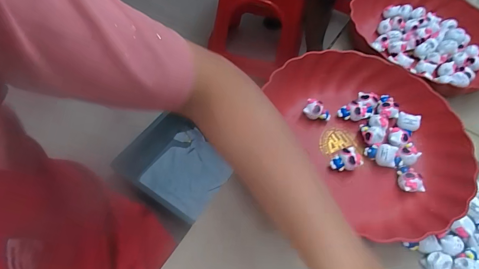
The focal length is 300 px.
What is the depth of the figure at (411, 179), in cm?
35.7
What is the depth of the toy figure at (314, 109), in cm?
39.8
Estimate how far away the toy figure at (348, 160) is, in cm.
35.8
